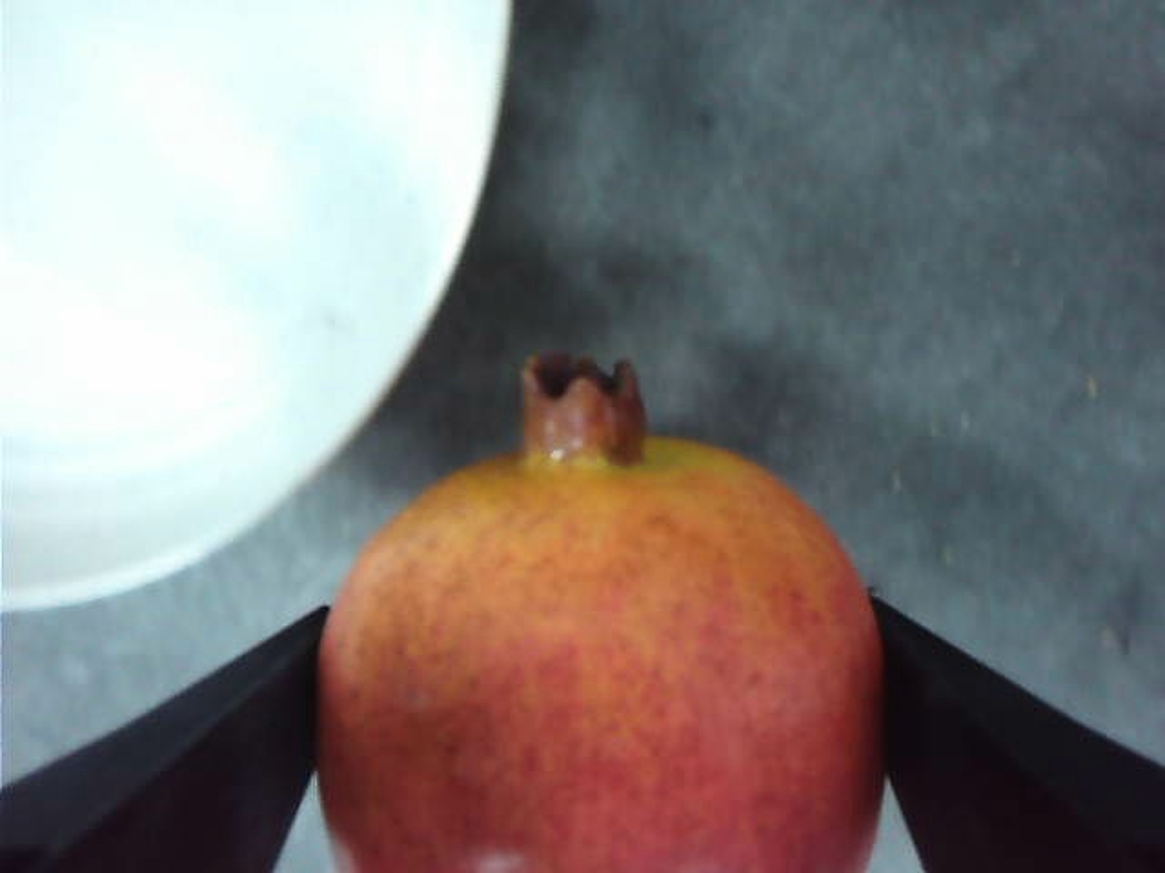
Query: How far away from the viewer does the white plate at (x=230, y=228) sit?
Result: I'd estimate 13.8 cm.
